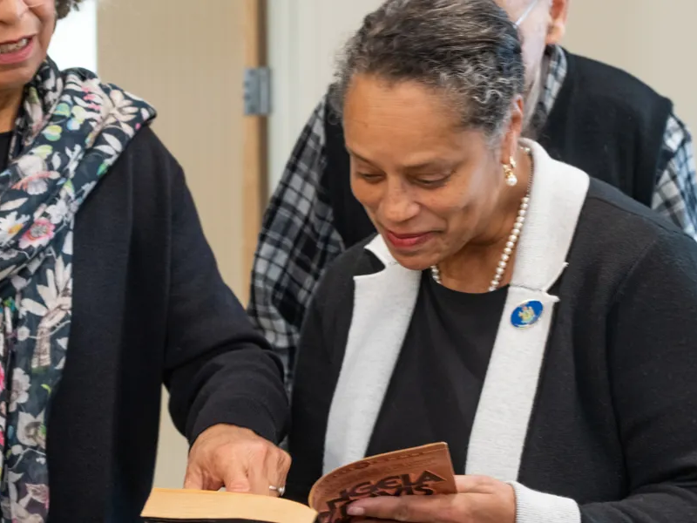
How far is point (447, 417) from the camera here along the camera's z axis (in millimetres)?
1532

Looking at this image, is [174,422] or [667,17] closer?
[174,422]

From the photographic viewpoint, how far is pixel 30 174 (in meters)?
1.65

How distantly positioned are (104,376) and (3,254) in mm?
235

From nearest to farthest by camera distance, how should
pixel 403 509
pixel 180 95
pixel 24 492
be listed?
pixel 403 509 < pixel 24 492 < pixel 180 95

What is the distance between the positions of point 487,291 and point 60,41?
4.13 ft

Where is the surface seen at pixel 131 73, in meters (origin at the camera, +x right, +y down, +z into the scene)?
(-0.55, -0.48, 3.06)

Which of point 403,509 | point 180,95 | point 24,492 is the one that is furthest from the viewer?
point 180,95

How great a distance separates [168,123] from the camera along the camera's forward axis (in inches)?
130

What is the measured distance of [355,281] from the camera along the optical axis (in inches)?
66.0

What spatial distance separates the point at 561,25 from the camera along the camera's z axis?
1.96m

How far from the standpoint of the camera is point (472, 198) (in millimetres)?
1428

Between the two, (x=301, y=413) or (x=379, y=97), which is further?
(x=301, y=413)

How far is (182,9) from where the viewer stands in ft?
10.8

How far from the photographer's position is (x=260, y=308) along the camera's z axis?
2.17 metres

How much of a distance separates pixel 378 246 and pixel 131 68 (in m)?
1.58

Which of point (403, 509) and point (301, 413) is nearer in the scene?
point (403, 509)

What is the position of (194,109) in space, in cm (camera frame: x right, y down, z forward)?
(-43, -43, 339)

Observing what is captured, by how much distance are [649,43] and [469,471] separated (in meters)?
2.49

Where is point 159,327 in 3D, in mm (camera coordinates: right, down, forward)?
(-281, 98, 1778)

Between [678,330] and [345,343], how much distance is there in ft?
1.55

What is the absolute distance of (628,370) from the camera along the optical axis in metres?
1.41

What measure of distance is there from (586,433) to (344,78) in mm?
524
